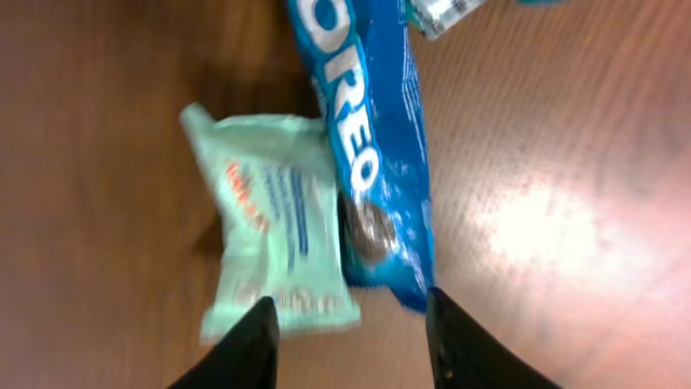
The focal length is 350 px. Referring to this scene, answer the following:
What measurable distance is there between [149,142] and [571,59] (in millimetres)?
219

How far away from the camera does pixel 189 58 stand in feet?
0.559

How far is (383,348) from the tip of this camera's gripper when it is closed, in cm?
16.0

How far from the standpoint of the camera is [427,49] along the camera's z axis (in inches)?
6.65

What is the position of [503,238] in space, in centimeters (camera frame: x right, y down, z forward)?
(9.5, 2.7, 20.6)

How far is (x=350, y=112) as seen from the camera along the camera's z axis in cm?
13.5

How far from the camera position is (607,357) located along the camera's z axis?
23.9 centimetres

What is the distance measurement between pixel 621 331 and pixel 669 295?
0.036m

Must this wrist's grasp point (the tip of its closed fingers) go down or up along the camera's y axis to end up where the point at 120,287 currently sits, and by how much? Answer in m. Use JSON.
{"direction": "down", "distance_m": 0.024}

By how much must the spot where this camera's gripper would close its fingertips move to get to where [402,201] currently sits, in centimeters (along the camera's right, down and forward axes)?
(2.7, -3.1, 6.1)

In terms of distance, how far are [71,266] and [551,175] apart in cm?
28.6

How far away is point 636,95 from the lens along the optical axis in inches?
6.97

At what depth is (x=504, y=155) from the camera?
0.188 metres

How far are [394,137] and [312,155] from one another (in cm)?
3.5

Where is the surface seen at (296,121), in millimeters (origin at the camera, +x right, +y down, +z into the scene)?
(-19, -30, 147)

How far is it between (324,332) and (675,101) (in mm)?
235

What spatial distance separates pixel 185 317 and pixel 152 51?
160 millimetres

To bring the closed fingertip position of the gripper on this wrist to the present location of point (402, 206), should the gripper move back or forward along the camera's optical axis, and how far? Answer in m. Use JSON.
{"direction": "forward", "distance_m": 0.062}

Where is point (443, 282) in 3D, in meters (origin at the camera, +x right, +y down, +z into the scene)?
(0.062, 0.055, 0.216)

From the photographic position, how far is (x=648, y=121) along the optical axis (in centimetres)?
18.2

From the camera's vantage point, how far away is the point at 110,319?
8.86 inches

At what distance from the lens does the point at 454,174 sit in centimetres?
19.1

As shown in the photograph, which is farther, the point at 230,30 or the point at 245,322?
the point at 230,30

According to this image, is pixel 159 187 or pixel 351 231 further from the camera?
pixel 159 187

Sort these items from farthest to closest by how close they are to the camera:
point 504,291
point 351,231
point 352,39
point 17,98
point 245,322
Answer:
point 504,291, point 17,98, point 351,231, point 352,39, point 245,322

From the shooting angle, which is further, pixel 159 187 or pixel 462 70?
pixel 159 187

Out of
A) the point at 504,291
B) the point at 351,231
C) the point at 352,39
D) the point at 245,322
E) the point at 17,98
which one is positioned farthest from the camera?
the point at 504,291
